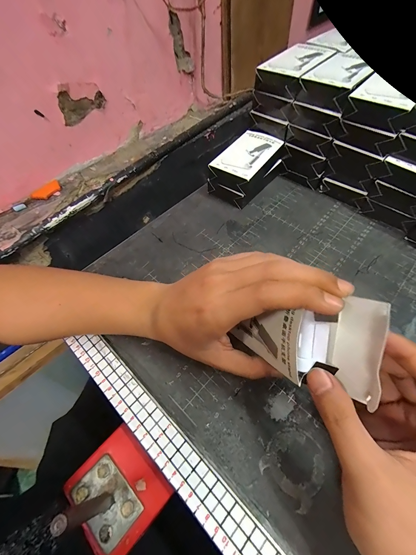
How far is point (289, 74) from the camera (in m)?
0.350
